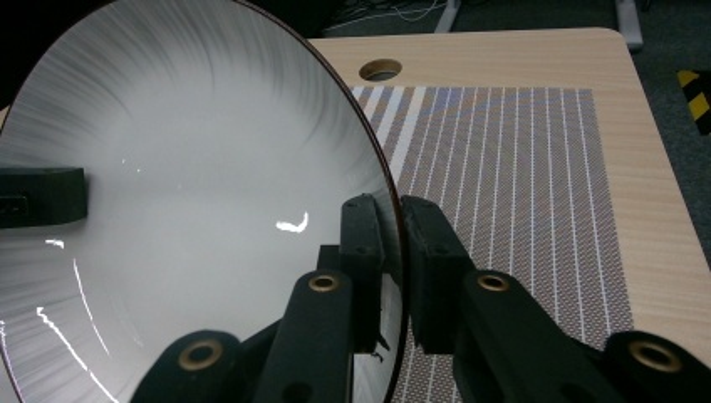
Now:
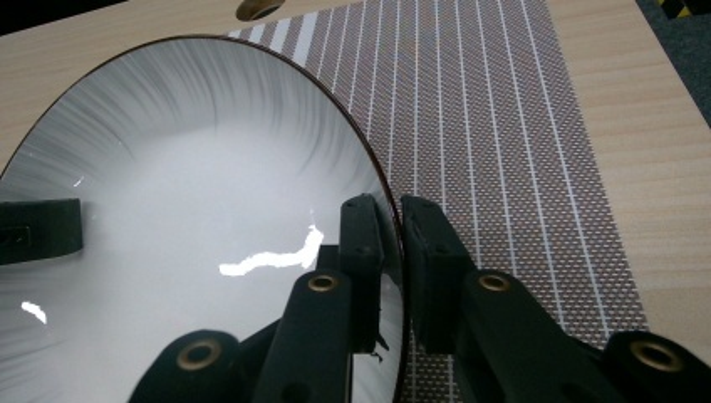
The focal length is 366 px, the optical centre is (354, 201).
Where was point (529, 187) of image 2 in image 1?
[569, 239]
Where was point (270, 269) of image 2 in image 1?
hidden
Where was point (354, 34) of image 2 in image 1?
[454, 111]
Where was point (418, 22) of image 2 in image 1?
[502, 113]
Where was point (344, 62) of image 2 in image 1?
[445, 130]
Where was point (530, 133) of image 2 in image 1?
[575, 206]
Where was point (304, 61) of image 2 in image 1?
[414, 122]
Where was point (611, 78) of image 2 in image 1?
[634, 181]
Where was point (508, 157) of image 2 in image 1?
[558, 218]
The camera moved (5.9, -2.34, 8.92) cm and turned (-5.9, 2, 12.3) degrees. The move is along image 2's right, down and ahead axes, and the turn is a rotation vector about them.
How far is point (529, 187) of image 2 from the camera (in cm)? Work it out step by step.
In image 1: (569, 239)
Lens distortion: small
With the camera's turn undone = (569, 239) rotated by (5.9, -2, -12.3) degrees = (552, 157)
Parallax in y = 157 - 187 = -30 px
Pixels from centre = 157 - 201 = -44 px
Depth = (focal length × move down - pixels from centre × move ahead) / parallax = (366 × (-2.34) - (-44) × 8.92) / (-30) = (-856.44 - (-392.48)) / (-30) = -463.96 / (-30) = 15.5 cm
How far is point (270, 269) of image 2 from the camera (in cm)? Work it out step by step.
In image 1: hidden, so can't triangulate
Depth ≈ 13.1 cm
